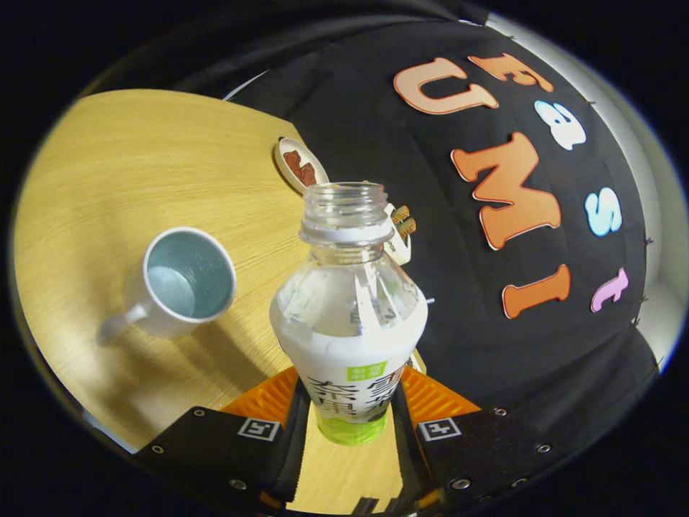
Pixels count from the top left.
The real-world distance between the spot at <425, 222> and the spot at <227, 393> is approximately 69.0 cm.
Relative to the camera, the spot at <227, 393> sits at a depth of 22.5 cm.
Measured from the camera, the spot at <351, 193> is 7.5 cm away.
